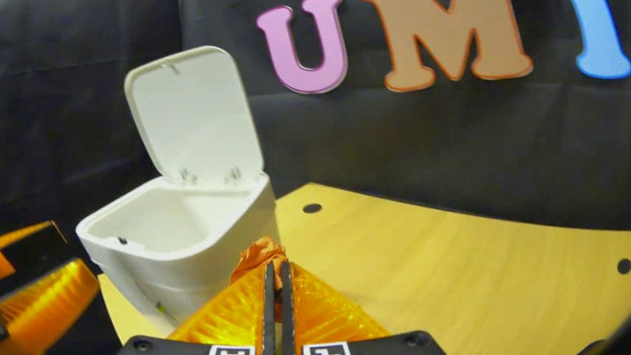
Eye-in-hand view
Is the point at 403,14 more in the foreground than the point at 149,56?
yes
Check which of the point at 490,113 and the point at 293,20 is farther from the camera.
the point at 293,20
How far does the camera sit from the point at 76,61?
69.2 centimetres
What distance is there between the point at 334,7 and the point at 149,56?
72.0 centimetres
